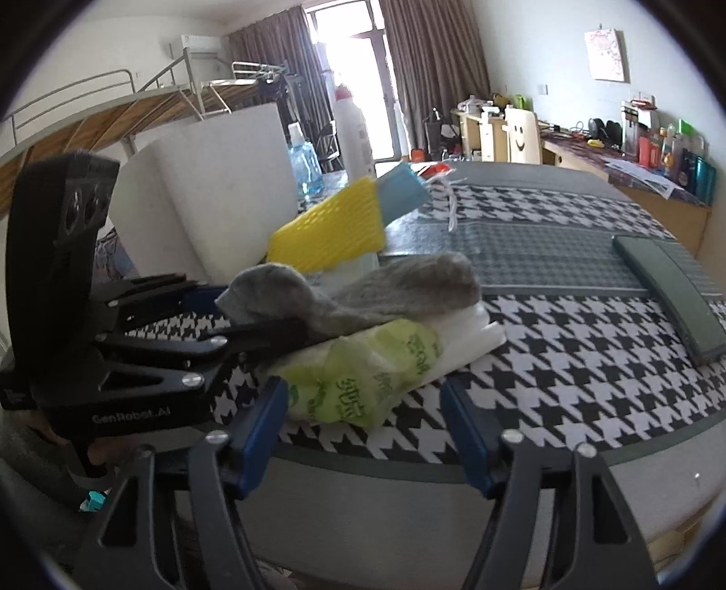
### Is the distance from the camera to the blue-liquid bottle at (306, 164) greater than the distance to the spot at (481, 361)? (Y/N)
Y.

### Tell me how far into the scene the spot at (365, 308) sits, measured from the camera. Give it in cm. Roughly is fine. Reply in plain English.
Estimated at 15 cm.

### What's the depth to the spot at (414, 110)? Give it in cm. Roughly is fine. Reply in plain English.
Around 279 cm.

